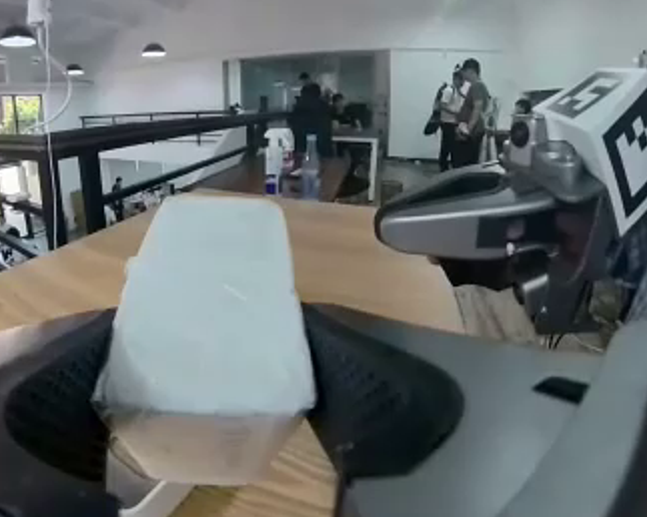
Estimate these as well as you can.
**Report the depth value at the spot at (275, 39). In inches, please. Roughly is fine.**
175in

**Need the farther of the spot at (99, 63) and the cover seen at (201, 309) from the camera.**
The spot at (99, 63)

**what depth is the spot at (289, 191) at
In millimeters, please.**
1106mm

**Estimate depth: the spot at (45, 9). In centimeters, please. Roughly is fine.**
36cm

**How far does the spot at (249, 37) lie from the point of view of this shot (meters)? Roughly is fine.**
4.42m

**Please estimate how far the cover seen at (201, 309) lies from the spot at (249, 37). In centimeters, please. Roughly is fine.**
598cm

